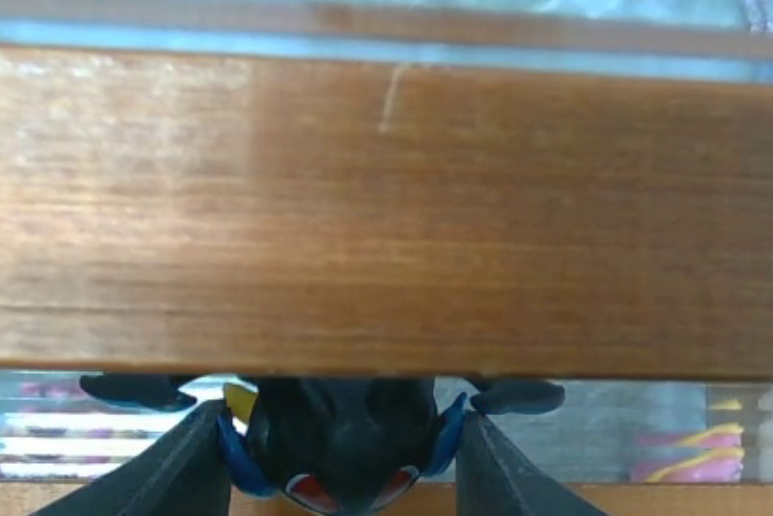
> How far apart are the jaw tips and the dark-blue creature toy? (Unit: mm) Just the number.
28
